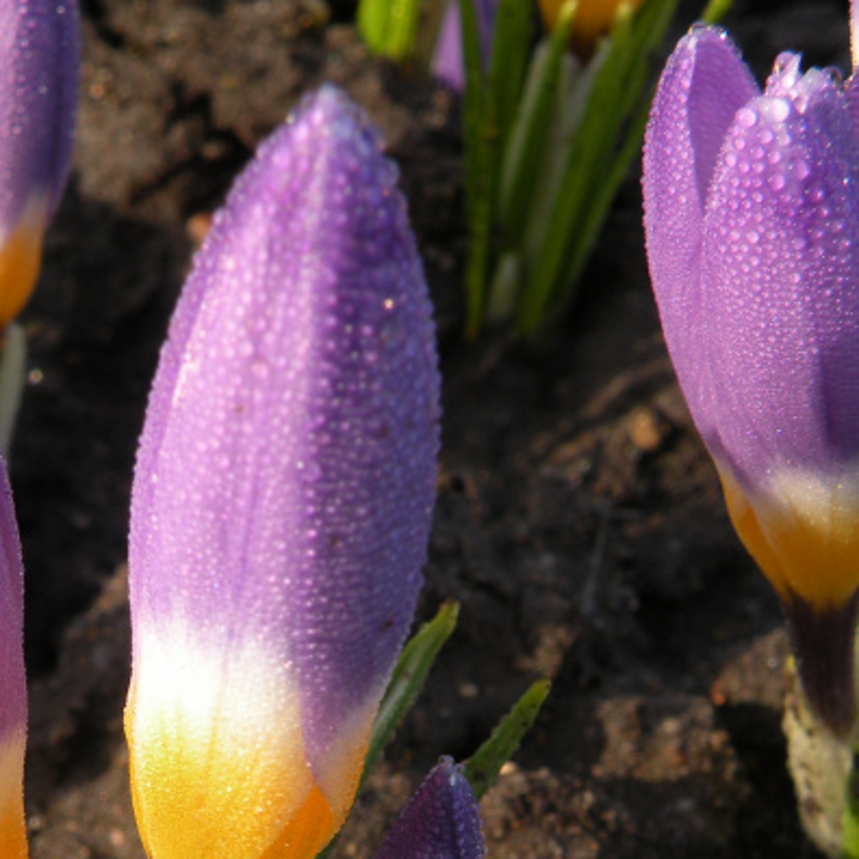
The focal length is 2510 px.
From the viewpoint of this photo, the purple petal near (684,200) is 14 centimetres away.
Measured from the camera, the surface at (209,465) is 11 centimetres away.
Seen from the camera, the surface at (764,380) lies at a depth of 14 centimetres.
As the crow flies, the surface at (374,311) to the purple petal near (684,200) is 4 centimetres.
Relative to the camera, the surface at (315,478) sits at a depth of 11 centimetres.
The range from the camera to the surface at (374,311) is 11 centimetres.
